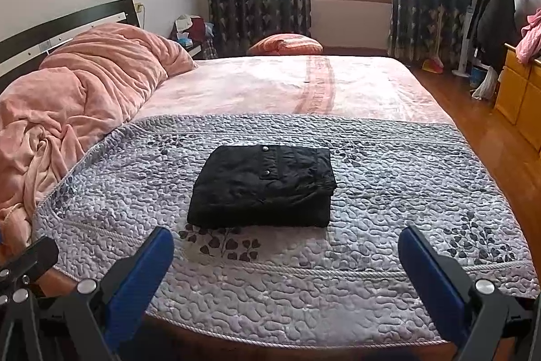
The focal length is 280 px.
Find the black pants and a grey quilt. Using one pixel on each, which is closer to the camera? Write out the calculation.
Black pants: at (263, 186), depth ~ 61.4 cm
Grey quilt: at (397, 173), depth ~ 72.3 cm
Depths: 61.4 < 72.3
Answer: black pants
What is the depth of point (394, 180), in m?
0.702
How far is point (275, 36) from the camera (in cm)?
225.2
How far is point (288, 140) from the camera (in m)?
0.883
